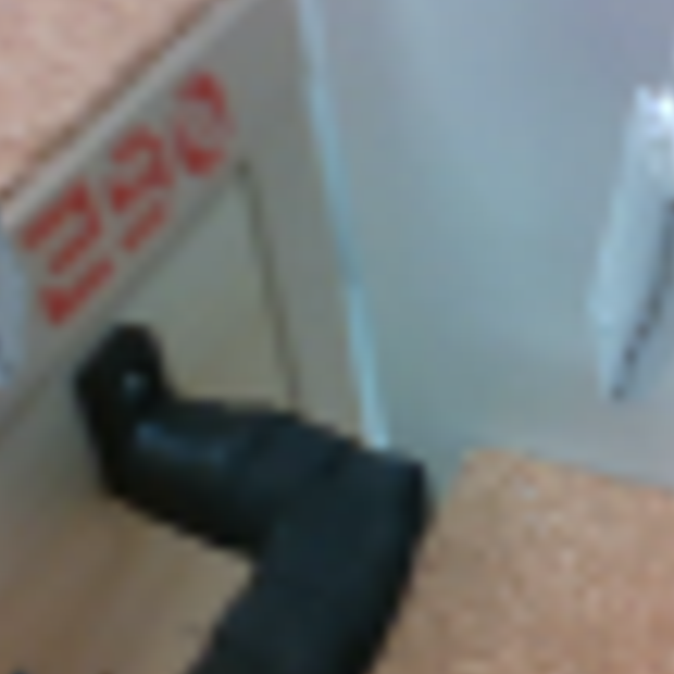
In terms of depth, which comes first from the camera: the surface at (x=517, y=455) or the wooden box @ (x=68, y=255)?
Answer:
The wooden box @ (x=68, y=255)
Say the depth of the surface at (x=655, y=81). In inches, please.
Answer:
15.5 inches
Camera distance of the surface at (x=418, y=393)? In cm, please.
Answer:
51.0 centimetres
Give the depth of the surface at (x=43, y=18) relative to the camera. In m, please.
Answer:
0.315 metres
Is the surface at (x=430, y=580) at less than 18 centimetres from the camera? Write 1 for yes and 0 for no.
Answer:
0
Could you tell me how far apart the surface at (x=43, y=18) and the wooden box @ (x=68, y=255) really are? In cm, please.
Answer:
7.2 centimetres
